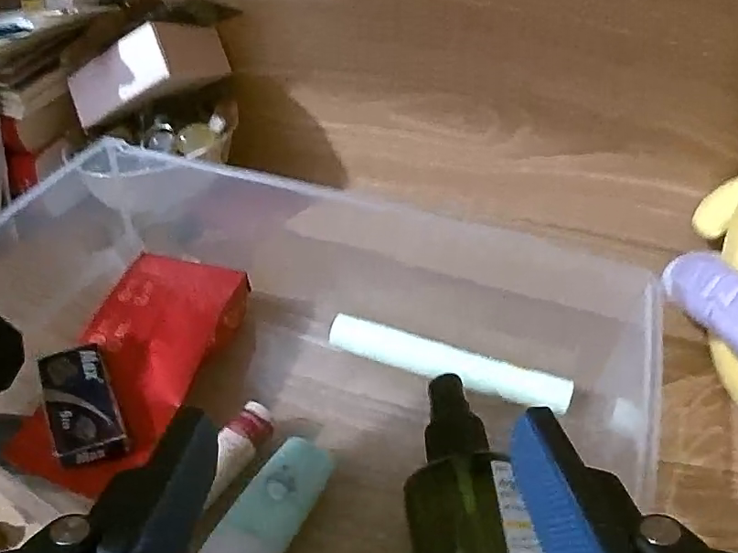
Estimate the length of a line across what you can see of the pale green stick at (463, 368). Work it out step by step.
True span ≈ 10.8 cm
Edge pixels: (330, 329), (571, 400)
Apparent span = √((571 - 330)² + (400 - 329)²) = 251 px
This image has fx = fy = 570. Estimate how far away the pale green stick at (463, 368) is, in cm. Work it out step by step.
Depth = focal length × true span / apparent span = 570 × 10.8 / 251 = 24.5 cm
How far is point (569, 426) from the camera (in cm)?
21.7
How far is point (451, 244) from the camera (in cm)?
21.3
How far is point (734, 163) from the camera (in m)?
0.270
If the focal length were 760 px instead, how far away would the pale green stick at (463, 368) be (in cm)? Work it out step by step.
Depth = focal length × true span / apparent span = 760 × 10.8 / 251 = 32.7 cm
